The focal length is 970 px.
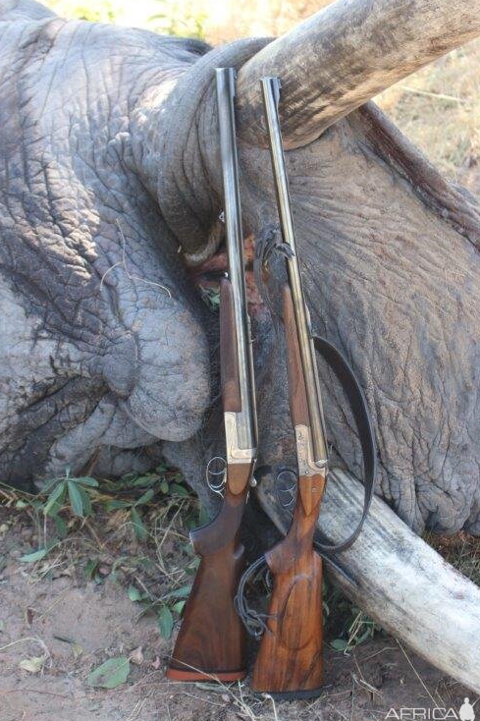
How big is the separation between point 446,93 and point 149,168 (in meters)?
3.64

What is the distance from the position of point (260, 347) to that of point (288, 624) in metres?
0.84

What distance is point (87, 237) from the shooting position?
9.73 feet

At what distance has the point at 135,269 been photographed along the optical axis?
116 inches

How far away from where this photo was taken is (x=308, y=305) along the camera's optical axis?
9.43 feet

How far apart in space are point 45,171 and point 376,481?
1378 mm

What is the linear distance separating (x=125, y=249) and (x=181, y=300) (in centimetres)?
23

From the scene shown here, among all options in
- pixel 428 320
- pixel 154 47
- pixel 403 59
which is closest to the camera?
pixel 403 59

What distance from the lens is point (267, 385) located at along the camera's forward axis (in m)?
2.92

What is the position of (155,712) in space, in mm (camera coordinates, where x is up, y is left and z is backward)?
(-1022, 245, -2813)

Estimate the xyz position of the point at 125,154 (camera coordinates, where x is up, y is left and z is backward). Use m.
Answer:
(0.64, 0.36, -3.01)

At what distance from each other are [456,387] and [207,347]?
74 cm

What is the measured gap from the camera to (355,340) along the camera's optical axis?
9.28 ft

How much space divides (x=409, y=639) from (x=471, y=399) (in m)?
0.71

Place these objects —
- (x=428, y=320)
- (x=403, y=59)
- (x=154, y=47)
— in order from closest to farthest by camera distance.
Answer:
1. (x=403, y=59)
2. (x=428, y=320)
3. (x=154, y=47)

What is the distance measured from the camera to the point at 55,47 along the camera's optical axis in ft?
10.5

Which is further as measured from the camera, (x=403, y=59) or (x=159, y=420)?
(x=159, y=420)

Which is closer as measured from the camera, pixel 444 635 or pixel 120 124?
pixel 444 635

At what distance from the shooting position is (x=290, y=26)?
661 cm

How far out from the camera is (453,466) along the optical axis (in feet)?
9.44

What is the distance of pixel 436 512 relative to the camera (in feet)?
9.61

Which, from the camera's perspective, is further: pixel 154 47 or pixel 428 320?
pixel 154 47

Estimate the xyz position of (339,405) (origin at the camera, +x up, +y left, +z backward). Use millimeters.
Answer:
(-135, -299, -2923)
